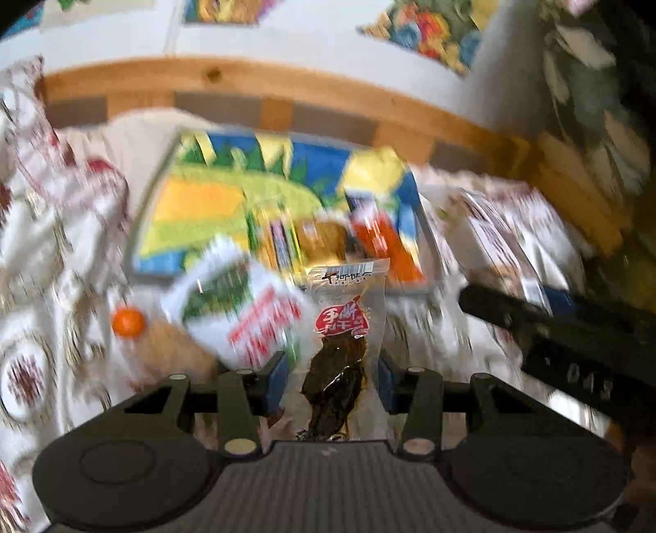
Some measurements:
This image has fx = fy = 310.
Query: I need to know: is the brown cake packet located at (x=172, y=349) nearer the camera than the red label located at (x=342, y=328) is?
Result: No.
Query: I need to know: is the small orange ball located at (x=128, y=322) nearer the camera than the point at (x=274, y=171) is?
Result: Yes.
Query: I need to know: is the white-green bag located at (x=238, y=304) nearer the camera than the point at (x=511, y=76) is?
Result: Yes.
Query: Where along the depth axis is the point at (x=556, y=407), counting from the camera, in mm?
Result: 255 millimeters.
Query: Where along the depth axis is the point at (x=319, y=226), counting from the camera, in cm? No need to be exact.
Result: 36 centimeters.
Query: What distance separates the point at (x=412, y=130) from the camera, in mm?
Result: 464 millimeters.
